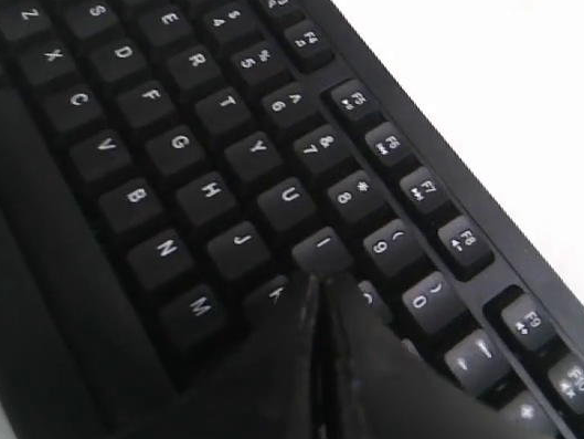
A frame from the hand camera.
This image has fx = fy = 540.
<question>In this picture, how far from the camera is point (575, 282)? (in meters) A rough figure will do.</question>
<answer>0.19</answer>
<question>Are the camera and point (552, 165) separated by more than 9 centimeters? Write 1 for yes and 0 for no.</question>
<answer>1</answer>
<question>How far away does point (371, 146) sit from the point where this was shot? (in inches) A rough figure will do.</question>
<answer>7</answer>
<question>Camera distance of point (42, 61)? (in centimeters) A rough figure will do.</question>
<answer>17</answer>
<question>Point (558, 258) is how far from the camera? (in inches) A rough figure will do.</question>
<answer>7</answer>
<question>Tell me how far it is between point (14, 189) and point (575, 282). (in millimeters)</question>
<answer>181</answer>
